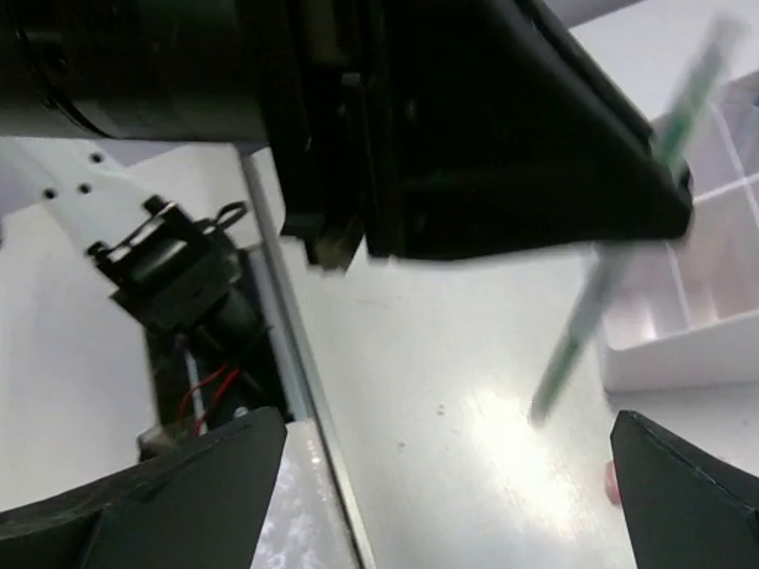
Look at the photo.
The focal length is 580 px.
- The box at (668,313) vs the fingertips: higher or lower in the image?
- Higher.
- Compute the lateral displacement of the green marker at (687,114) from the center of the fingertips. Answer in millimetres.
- Right: 62 millimetres.
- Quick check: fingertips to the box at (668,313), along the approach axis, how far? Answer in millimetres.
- 201 millimetres.
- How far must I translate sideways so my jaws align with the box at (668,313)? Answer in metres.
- Right: 0.146 metres.
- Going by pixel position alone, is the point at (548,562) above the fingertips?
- No.
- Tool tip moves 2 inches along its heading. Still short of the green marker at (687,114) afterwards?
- Yes.
